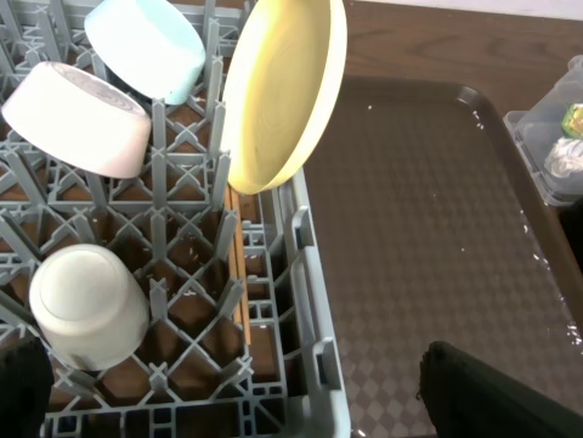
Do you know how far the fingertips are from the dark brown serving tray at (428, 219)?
392 mm, roughly.
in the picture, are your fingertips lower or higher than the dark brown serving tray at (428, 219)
The fingertips are lower in the picture.
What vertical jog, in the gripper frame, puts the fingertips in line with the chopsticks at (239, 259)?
The up/down move of the end effector in its own frame that lines it up with the chopsticks at (239, 259) is 114 mm down.
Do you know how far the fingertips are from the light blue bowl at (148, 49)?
316 mm, roughly.
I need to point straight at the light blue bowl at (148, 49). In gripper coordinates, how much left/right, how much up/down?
In the gripper's own frame, pointing the fingers straight at the light blue bowl at (148, 49) calls for a shift of 76 mm left and 54 mm up.
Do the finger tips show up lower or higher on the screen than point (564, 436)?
The finger tips are higher in the picture.
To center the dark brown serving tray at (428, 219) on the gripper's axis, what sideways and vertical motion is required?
The gripper should go 208 mm right and 115 mm down.
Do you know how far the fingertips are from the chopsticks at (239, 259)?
255 mm, roughly.
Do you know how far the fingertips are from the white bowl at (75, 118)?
248 mm, roughly.
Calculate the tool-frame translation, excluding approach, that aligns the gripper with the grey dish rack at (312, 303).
The alignment correction needed for the grey dish rack at (312, 303) in the gripper's own frame is 52 mm right and 95 mm down.
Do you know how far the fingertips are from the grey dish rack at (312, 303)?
180 mm, roughly.
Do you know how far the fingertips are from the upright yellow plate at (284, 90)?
286 mm, roughly.
